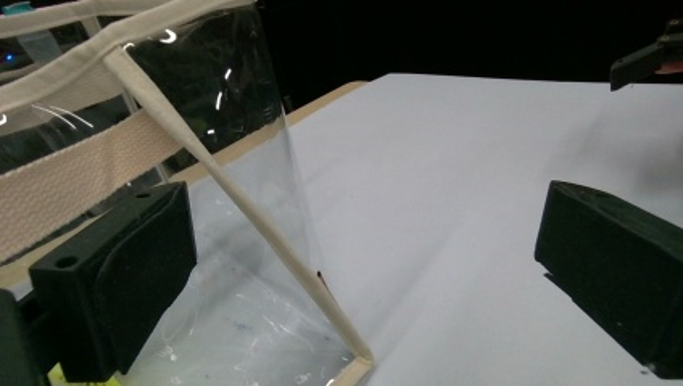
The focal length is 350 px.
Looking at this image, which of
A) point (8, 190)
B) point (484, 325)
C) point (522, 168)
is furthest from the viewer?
point (522, 168)

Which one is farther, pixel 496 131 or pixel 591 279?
pixel 496 131

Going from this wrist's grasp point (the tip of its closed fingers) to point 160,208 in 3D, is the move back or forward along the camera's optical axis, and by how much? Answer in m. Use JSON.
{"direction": "back", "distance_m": 0.033}

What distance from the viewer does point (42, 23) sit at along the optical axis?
213 millimetres

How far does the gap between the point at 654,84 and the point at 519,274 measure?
0.417m

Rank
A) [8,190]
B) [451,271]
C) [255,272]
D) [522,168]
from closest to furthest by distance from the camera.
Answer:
[8,190] → [451,271] → [255,272] → [522,168]

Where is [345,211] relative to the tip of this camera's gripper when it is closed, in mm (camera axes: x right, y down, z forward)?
(-6, 16, 227)

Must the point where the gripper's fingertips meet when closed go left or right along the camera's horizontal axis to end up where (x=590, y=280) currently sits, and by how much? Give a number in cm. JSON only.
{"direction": "right", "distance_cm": 4.4}

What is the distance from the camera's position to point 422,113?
0.506 metres

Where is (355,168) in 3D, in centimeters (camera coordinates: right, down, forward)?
(1.6, -2.9, 40.6)

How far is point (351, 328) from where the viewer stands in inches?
7.95

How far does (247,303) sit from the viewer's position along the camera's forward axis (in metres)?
0.262

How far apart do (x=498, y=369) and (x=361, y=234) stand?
0.485 feet

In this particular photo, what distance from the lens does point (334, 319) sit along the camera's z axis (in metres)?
0.198

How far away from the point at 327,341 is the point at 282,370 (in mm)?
32

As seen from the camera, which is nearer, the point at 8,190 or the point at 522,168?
the point at 8,190

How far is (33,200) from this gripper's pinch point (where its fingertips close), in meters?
0.125

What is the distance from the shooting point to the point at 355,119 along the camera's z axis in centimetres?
52.4

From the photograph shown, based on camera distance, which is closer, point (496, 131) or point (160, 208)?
point (160, 208)

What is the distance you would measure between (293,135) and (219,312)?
307mm

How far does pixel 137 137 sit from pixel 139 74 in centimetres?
2.9

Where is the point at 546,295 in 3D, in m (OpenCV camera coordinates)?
(0.134, 0.067, 0.227)

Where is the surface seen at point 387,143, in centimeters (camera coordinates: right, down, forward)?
(5.8, -6.2, 44.2)

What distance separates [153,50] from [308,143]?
0.316 meters

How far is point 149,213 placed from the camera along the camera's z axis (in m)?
0.075

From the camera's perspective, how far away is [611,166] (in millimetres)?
329

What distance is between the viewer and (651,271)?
6.3cm
